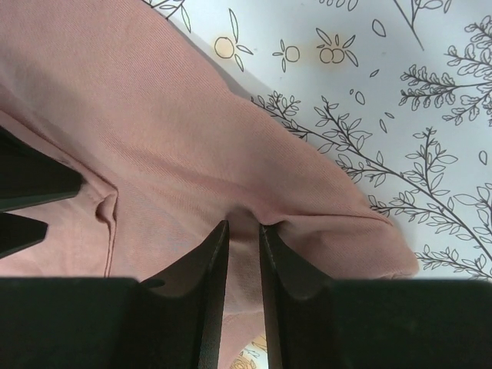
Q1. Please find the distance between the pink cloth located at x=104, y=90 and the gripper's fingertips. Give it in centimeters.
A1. 9.1 centimeters.

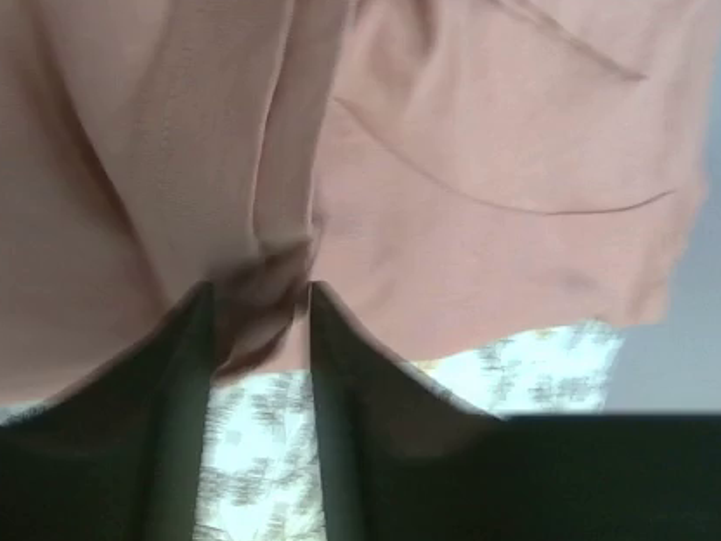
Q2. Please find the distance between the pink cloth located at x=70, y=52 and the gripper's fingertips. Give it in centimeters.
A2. 6.5 centimeters.

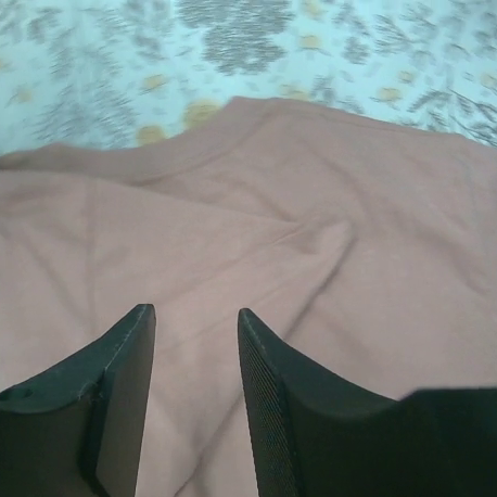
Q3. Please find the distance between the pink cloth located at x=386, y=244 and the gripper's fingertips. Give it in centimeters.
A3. 17.3 centimeters.

